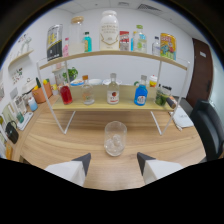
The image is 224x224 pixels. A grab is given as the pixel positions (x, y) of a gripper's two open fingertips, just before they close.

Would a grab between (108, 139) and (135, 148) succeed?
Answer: No

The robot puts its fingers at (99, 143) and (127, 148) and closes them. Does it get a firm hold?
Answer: No

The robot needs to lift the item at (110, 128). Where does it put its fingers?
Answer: [[102, 133], [129, 135]]

